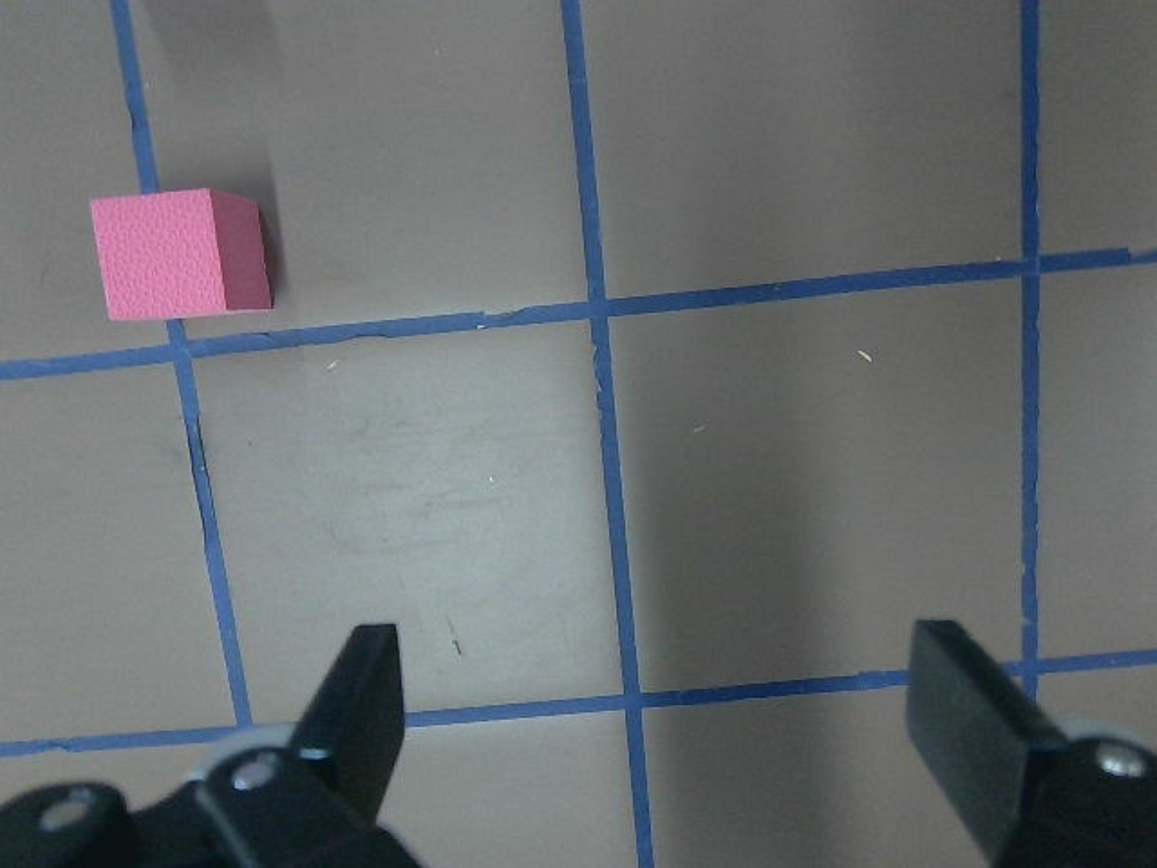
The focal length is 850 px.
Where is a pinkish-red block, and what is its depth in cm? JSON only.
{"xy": [183, 254], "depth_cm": 41.2}
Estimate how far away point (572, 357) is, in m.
0.48
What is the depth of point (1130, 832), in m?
0.09
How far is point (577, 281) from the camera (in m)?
0.47
